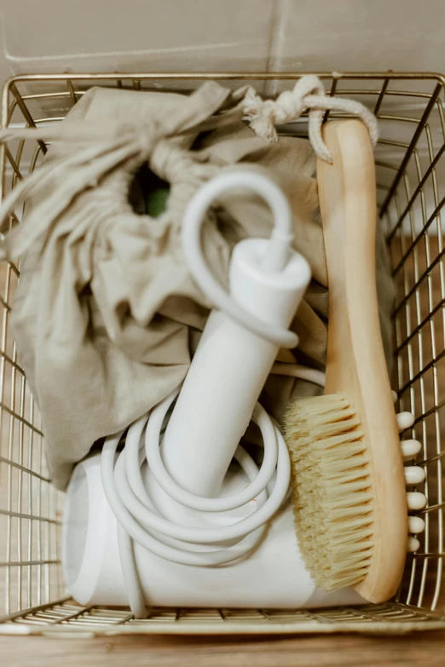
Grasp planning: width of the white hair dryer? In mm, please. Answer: roughly 149 mm
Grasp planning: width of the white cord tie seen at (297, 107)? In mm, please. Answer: roughly 39 mm
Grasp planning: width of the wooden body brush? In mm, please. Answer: roughly 50 mm
